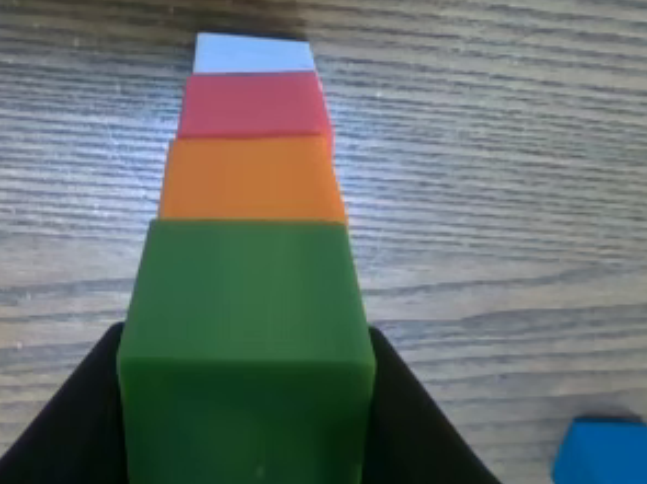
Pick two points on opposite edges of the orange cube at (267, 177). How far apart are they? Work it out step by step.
Real size: about 2.5 cm
Edges: (166, 175), (335, 179)
Apparent size = sqrt((335 - 166)^2 + (179 - 175)^2) = 169 px
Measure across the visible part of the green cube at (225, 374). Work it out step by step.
Real size: about 2.8 cm
Edges: (119, 374), (371, 374)
Apparent size = 371 - 119 = 252 px
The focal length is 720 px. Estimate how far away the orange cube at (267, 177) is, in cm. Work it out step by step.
Depth = focal length * real size / apparent size = 720 * 2.5 / 169 = 10.7 cm
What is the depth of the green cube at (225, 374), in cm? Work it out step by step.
Depth = focal length * real size / apparent size = 720 * 2.8 / 252 = 8.0 cm
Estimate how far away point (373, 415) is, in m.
0.080
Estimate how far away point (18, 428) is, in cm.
21.7
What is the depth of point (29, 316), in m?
0.198
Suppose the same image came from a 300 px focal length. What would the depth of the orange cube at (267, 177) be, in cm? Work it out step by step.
Depth = focal length * real size / apparent size = 300 * 2.5 / 169 = 4.4 cm
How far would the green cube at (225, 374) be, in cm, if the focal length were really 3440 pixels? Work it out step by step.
Depth = focal length * real size / apparent size = 3440 * 2.8 / 252 = 38.2 cm
